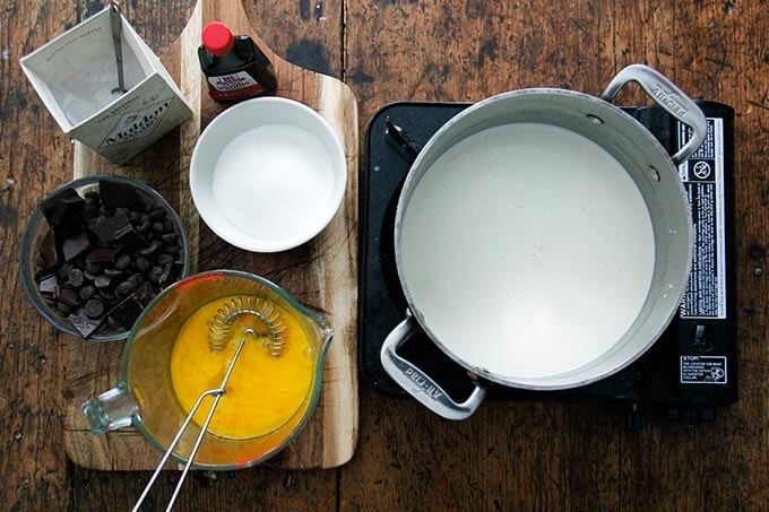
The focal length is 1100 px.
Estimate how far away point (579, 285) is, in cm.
91.6
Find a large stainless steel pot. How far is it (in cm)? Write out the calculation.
Pixel: (490, 276)
Opposite edges: (405, 388), (680, 93)
Size in the image = sqrt((680 - 405)^2 + (388 - 93)^2) = 403 px
Real size ≈ 33.1 cm
Depth = focal length * real size / size in the image = 1100 * 33.1 / 403 = 90.3 cm
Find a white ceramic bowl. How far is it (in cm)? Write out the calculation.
Pixel: (268, 174)
Opposite edges: (197, 208), (338, 139)
Size in the image = sqrt((338 - 197)^2 + (208 - 139)^2) = 157 px
Real size ≈ 13.8 cm
Depth = focal length * real size / size in the image = 1100 * 13.8 / 157 = 96.7 cm
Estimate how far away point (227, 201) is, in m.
0.97
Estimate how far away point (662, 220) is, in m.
0.90
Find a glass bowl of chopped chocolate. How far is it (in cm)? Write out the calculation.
Pixel: (101, 256)
Opposite edges: (37, 307), (166, 201)
Size in the image = sqrt((166 - 37)^2 + (307 - 201)^2) = 167 px
Real size ≈ 14.5 cm
Depth = focal length * real size / size in the image = 1100 * 14.5 / 167 = 95.5 cm
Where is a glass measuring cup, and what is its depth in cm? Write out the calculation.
Pixel: (155, 379)
Opposite edges: (92, 426), (320, 315)
Size in the image = sqrt((320 - 92)^2 + (426 - 315)^2) = 254 px
Real size ≈ 21.6 cm
Depth = focal length * real size / size in the image = 1100 * 21.6 / 254 = 93.5 cm
